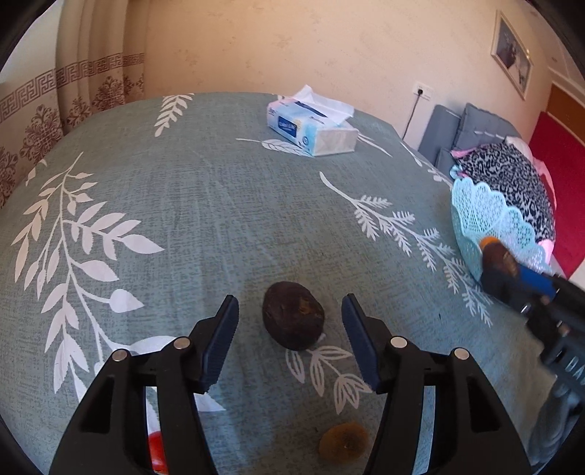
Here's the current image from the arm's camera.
Seen from the camera, of the point at (314, 87) and the dark brown fruit seen at (294, 315) the further one is the point at (314, 87).
Seen from the camera, of the point at (165, 188) and the point at (407, 185) the further one is the point at (407, 185).
Seen from the camera, of the point at (467, 268) and the point at (300, 112) the further one is the point at (300, 112).
The distance between the lens and the point at (348, 215) is 22.3 cm.
From the point at (467, 268) to the dark brown fruit seen at (294, 315) it is 23.3 cm.
The distance between the lens and the point at (474, 289) is 18.9 cm.
The real-world distance between the point at (300, 112) and the point at (165, 188) is approximately 21.6 cm.
